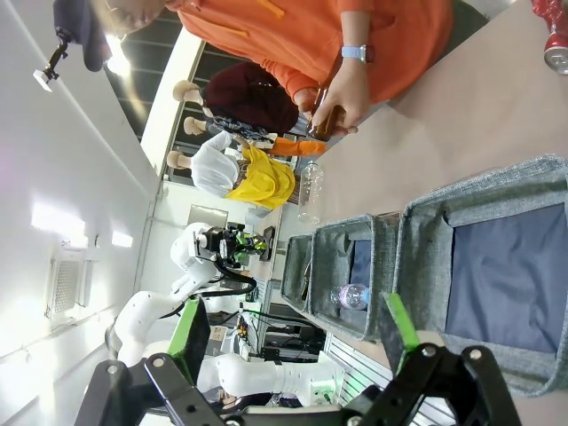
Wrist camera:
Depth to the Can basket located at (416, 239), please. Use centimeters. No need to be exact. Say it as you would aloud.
forty-six centimetres
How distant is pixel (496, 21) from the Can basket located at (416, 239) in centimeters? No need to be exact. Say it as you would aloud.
thirty-nine centimetres
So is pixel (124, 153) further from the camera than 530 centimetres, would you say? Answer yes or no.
no
